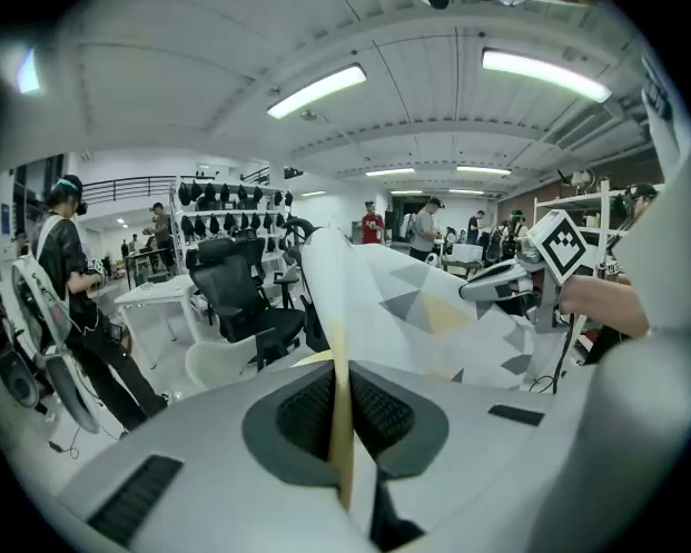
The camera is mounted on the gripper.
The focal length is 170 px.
how far between pixel (308, 344) and pixel (263, 220)
a) 4 ft
b) 5 ft
c) 8 ft
c)
Who's closer to the camera, pixel (461, 253) or pixel (308, 344)?
a) pixel (461, 253)
b) pixel (308, 344)
b)
How far apart, point to point, are pixel (461, 253) and pixel (268, 236)?
a) 44 ft
b) 5 ft
c) 10 ft
d) 21 ft
c)
If you measured straight from pixel (480, 252) to pixel (307, 144) with a ruler, what would you get?
a) 8 ft
b) 33 ft
c) 13 ft
d) 20 ft
c)
